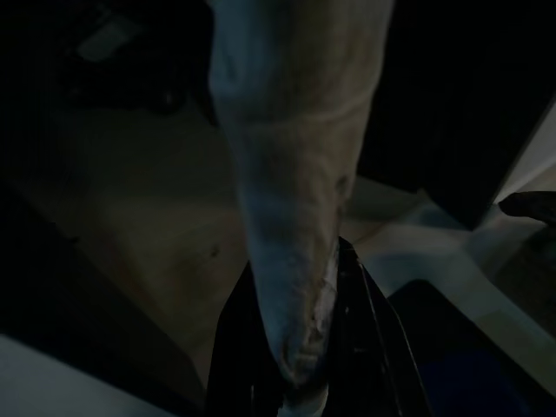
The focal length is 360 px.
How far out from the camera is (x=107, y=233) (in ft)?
3.316

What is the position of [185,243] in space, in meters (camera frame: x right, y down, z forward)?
(-0.257, 0.100, 0.955)

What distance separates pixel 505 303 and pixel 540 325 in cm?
7.6

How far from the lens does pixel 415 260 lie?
0.860 metres

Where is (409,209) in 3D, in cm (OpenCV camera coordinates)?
(34.3, 0.9, 94.6)

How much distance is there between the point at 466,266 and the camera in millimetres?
842

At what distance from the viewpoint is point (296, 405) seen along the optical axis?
6.7cm

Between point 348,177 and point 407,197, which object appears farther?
point 407,197

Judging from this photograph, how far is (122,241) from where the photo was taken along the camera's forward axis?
982mm

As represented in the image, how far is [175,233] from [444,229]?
71.4 cm

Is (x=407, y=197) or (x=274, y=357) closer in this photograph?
(x=274, y=357)

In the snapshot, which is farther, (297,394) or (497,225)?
(497,225)

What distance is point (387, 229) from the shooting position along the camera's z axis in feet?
3.008

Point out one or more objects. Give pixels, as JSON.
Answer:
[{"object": "pale handle", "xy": [295, 218]}]

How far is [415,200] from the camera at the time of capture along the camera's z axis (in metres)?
0.964

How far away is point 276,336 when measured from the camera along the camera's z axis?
6.5 cm

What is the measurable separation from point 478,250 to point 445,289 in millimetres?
142
